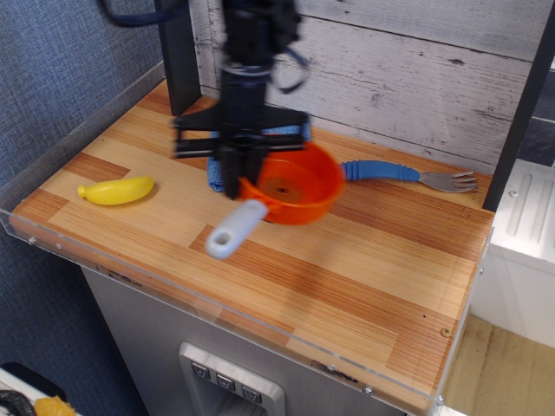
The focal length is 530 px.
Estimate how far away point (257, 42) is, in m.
0.336
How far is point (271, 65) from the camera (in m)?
0.354
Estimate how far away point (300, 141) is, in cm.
40.7
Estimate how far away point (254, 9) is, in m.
0.336
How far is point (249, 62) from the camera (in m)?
0.347
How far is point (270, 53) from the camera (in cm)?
35.4
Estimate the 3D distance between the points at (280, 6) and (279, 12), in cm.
0.4
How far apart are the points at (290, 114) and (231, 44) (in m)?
0.075
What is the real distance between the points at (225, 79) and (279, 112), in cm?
5.2
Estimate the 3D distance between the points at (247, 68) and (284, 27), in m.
0.035
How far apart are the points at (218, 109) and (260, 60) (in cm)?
6.3
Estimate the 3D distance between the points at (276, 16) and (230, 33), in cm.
3.5
